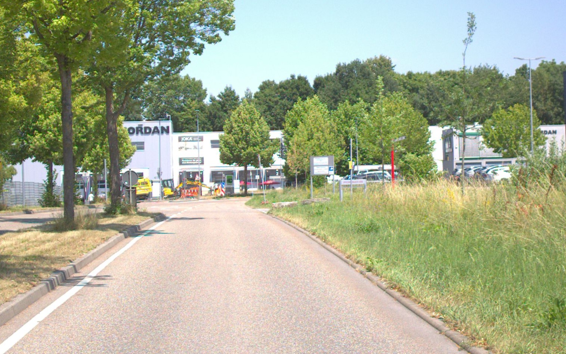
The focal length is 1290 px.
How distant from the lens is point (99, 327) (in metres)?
12.1

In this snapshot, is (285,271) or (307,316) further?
(285,271)

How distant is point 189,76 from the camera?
4055 cm

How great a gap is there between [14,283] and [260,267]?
16.6ft

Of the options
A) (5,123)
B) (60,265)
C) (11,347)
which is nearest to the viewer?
(11,347)

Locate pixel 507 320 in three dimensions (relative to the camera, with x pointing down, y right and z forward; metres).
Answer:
(1.18, 1.87, 10.79)

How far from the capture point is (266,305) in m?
13.9

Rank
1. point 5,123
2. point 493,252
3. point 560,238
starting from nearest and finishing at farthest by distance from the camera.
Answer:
point 560,238 → point 493,252 → point 5,123

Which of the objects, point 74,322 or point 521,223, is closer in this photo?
point 74,322

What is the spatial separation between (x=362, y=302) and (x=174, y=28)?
84.7ft

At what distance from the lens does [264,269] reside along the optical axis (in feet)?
61.2

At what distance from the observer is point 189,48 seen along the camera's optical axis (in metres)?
42.3

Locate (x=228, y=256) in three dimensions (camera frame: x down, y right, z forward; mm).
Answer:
(1314, -910, 21381)

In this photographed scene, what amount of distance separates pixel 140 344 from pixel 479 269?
5.00 m

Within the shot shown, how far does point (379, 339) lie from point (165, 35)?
31008 millimetres

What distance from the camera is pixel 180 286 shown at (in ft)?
53.1

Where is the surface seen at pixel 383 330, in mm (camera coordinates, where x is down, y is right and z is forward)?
(1385, 912, 11736)

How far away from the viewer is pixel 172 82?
4037 cm

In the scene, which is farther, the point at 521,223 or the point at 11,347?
the point at 521,223

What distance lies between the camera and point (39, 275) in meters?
16.1

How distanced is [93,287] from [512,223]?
6414 millimetres

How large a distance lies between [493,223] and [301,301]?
21.0ft

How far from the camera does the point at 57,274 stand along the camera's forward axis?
16.3 meters
